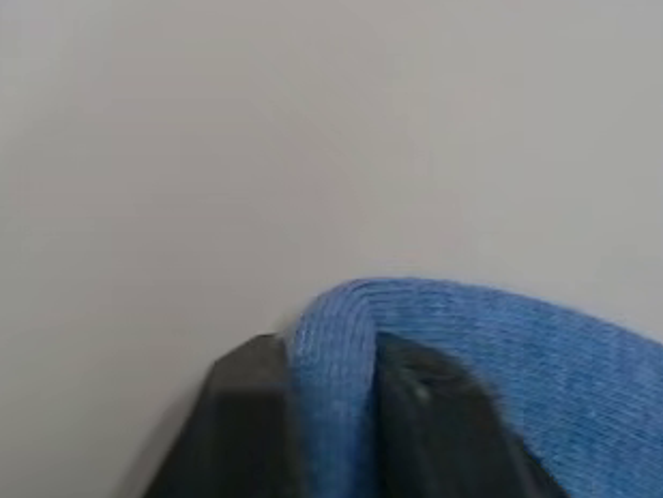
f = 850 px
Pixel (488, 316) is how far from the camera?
10.3 centimeters
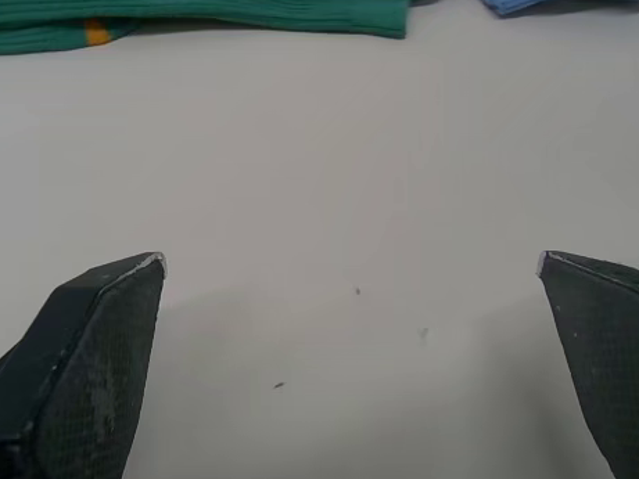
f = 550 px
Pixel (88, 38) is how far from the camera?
20.4 centimeters
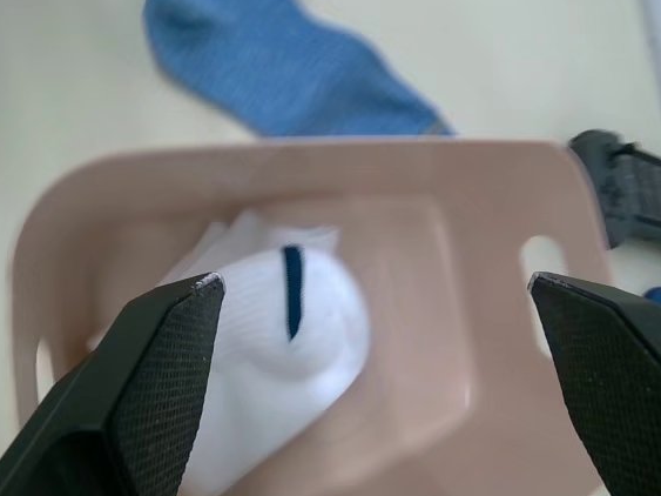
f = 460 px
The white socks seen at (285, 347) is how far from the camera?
20.9 centimeters
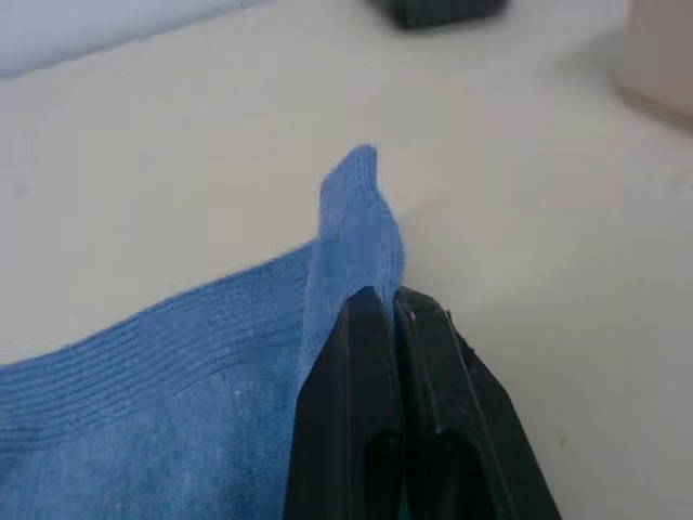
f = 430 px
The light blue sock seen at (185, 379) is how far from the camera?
12.3 centimeters
